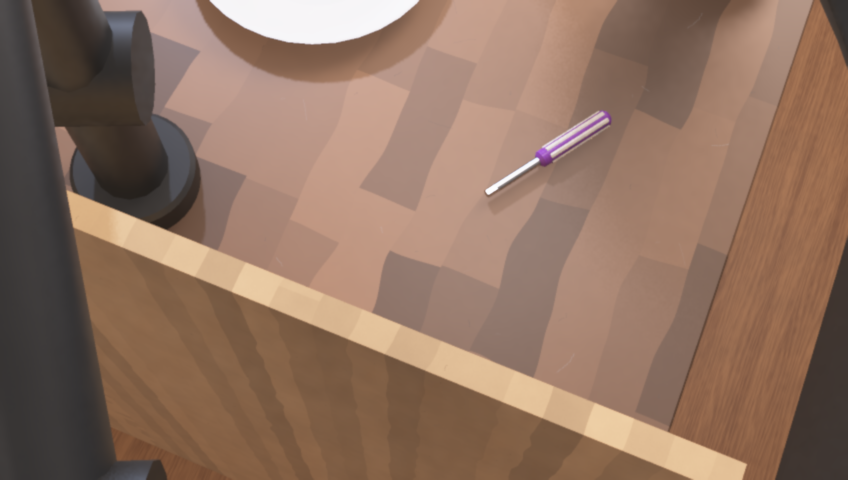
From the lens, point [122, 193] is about 93 centimetres away.
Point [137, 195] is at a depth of 94 centimetres.
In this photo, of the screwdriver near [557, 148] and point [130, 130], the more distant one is the screwdriver near [557, 148].
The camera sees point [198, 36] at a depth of 103 centimetres.
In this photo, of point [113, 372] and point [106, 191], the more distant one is point [113, 372].
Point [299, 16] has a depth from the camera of 103 centimetres.
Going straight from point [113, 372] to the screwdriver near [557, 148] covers 53 centimetres.
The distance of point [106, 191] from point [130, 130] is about 11 centimetres.
